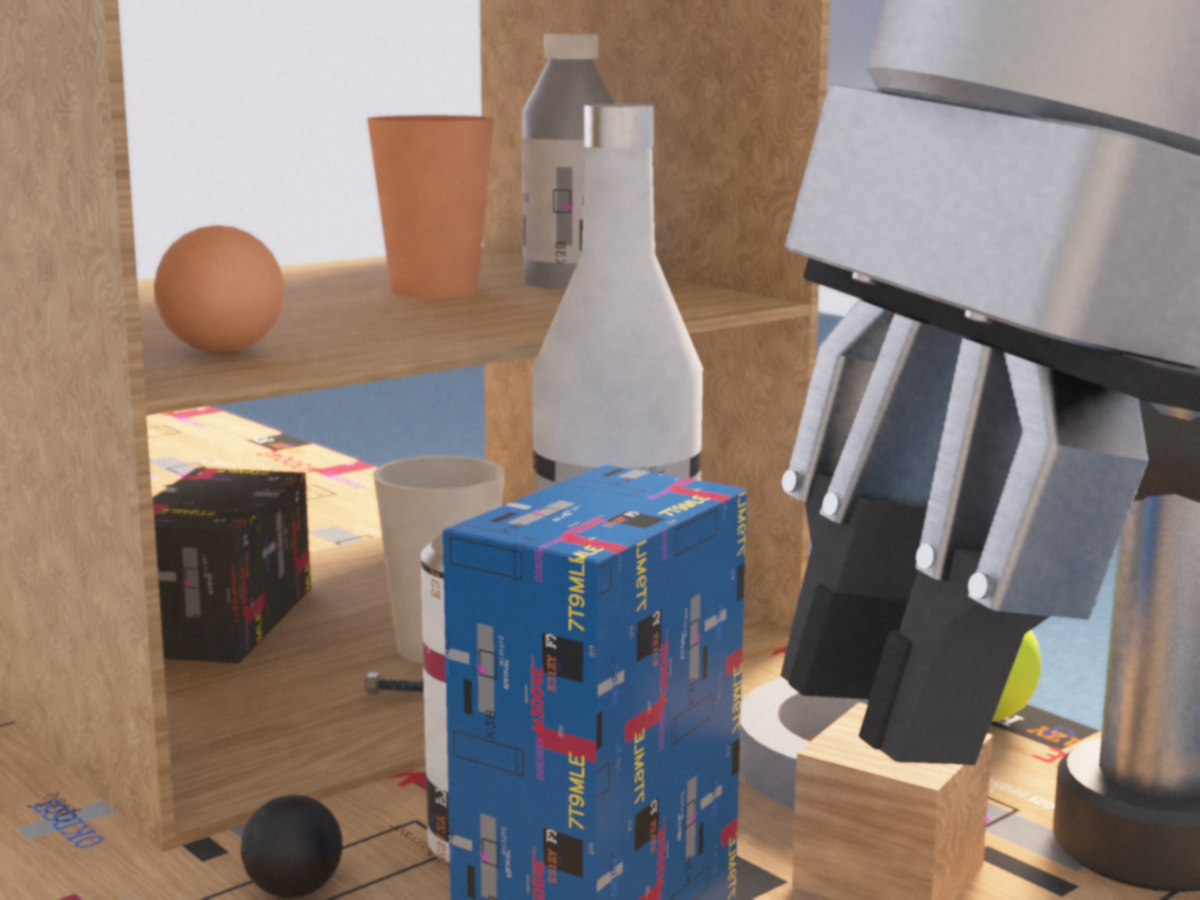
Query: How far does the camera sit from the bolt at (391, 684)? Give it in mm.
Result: approx. 821 mm
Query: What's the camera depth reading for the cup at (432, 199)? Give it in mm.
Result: approx. 859 mm
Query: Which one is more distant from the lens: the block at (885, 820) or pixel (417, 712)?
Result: pixel (417, 712)
